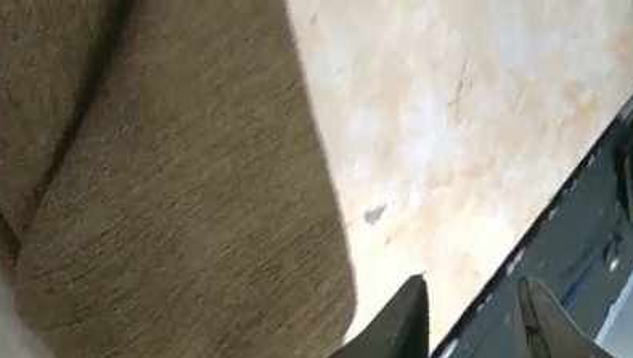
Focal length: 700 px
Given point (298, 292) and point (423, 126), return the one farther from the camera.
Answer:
Point (423, 126)
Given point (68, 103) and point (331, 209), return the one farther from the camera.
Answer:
Point (331, 209)
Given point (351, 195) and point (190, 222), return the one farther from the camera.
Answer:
Point (351, 195)
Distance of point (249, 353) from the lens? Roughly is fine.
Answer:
187 mm
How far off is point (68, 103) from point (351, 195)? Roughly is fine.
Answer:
110 mm
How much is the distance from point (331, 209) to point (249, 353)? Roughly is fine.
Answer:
46 mm
